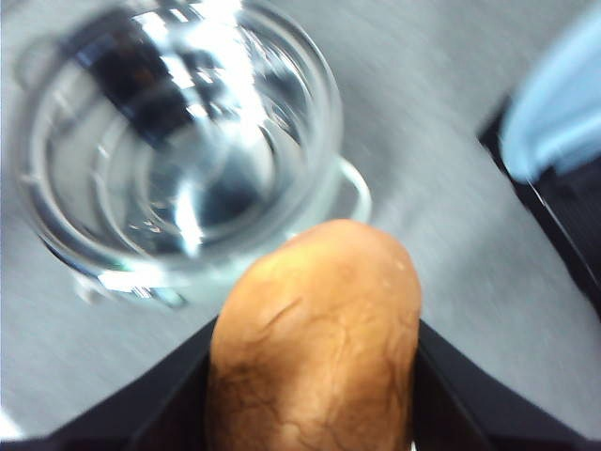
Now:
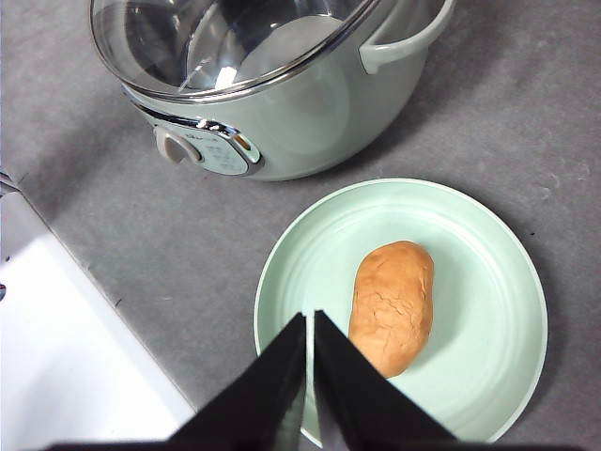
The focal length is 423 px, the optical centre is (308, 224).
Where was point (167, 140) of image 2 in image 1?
[91, 292]
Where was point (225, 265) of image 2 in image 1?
hidden
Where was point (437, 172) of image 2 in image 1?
hidden
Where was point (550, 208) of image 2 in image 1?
hidden
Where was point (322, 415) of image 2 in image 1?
on the gripper
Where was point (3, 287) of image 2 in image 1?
out of view
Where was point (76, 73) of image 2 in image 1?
out of view
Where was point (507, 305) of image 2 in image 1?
hidden
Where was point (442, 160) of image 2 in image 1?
hidden
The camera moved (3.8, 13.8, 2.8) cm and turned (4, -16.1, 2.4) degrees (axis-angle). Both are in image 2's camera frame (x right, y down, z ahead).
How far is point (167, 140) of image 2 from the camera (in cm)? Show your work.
In image 1: (91, 292)
Lens distortion: small
Without the rotation = (91, 292) rotated by (-4, 16.1, -2.4) degrees = (227, 321)
Shift in y = 321 - 140 = 181 px
Pixels from centre = 321 - 224 = 97 px
Depth = (focal length × move down - pixels from centre × move ahead) / shift = (423 × 13.8 - 97 × 2.8) / 181 = (5837.4 - 271.6) / 181 = 5565.8 / 181 = 30.8 cm
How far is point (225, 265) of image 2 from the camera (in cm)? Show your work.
In image 1: hidden, so can't triangulate
Depth ≈ 37.6 cm
